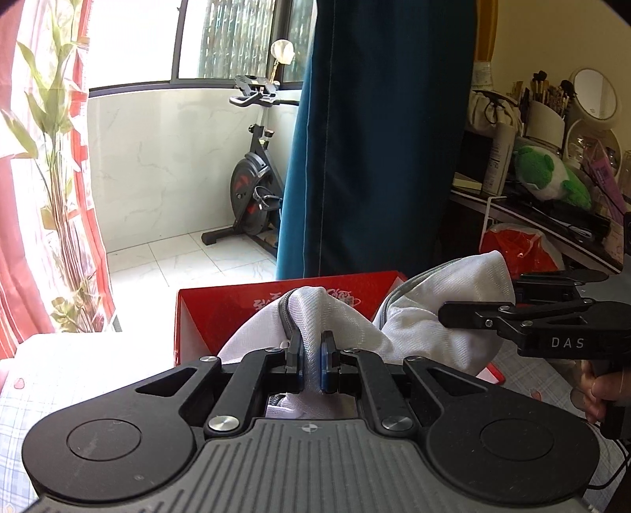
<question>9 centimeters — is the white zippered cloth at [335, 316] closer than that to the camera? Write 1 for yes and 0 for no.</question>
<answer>0</answer>
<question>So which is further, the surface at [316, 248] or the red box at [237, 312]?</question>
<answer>the surface at [316, 248]</answer>
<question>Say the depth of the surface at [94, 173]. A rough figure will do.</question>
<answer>136 centimeters</answer>
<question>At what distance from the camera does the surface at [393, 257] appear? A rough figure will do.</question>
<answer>53 centimeters</answer>
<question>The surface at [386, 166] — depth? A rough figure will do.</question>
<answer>43 centimeters</answer>
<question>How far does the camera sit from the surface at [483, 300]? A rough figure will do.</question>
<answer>18 centimeters</answer>
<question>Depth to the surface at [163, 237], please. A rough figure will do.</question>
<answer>183 centimeters</answer>
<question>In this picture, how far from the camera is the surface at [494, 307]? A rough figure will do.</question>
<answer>17 centimeters</answer>
